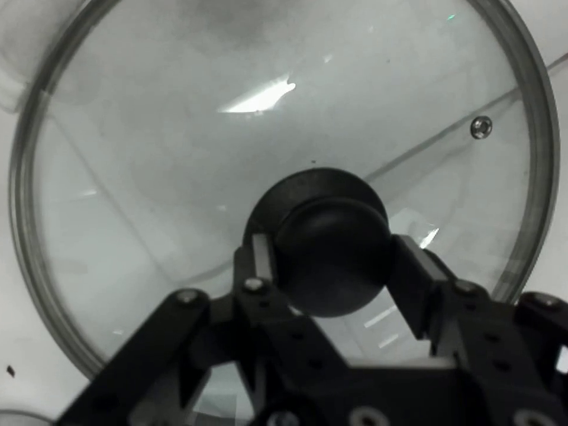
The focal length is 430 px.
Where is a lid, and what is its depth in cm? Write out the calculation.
Location: (203, 96)
Opposite edges: (12, 201), (553, 105)
Size in the image = sqrt((553 - 12)**2 + (201 - 105)**2) = 549 px
Real size ~ 25.4 cm
Distance from the camera = focal length * real size / size in the image = 430 * 25.4 / 549 = 19.9 cm
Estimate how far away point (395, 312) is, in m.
0.229
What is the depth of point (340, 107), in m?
0.197
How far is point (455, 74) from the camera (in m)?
0.197
